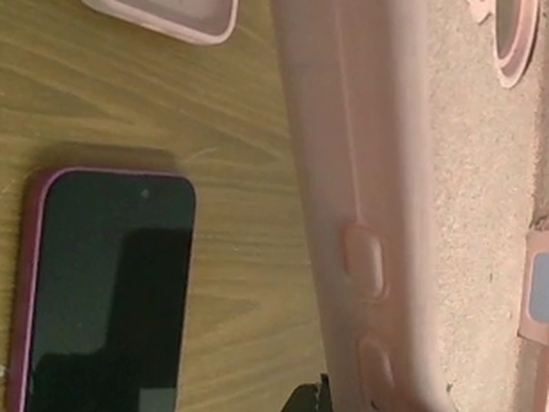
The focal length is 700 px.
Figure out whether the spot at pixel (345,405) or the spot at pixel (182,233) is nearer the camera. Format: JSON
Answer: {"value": "spot at pixel (345,405)"}
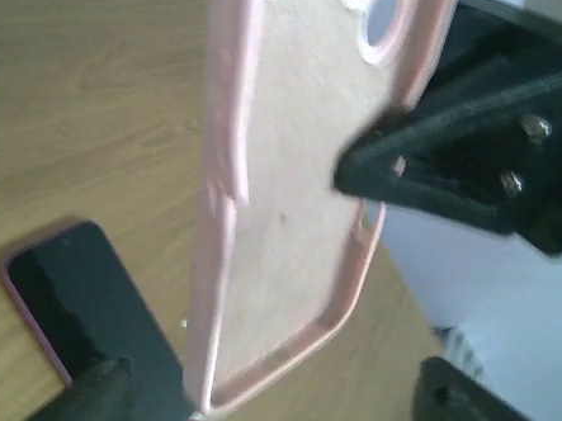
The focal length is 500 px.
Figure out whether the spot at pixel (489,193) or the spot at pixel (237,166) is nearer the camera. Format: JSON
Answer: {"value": "spot at pixel (237,166)"}
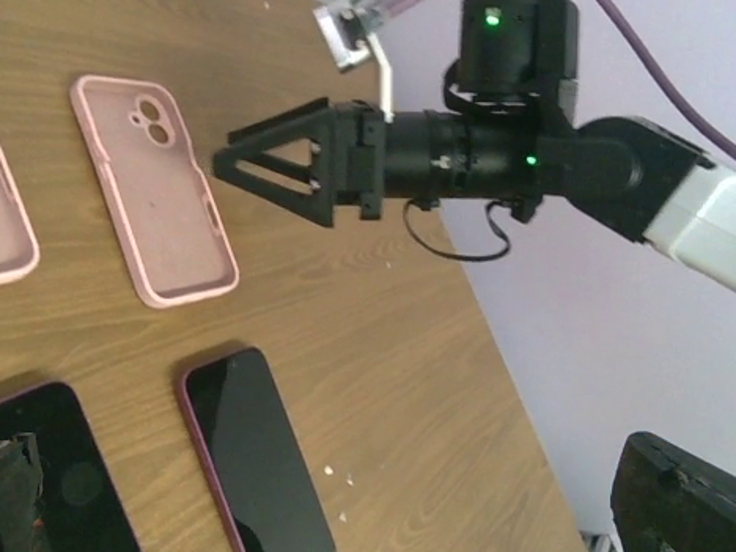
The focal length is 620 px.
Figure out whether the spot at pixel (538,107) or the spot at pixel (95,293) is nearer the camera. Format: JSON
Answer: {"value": "spot at pixel (95,293)"}
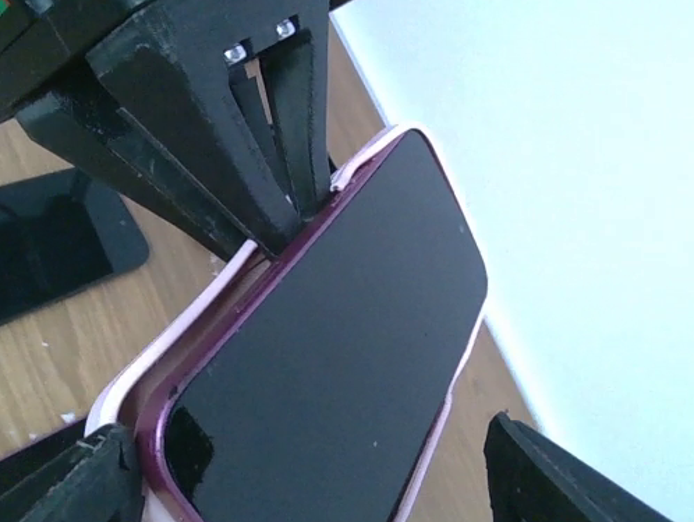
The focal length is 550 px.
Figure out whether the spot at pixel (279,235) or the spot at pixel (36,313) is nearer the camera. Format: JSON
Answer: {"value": "spot at pixel (279,235)"}
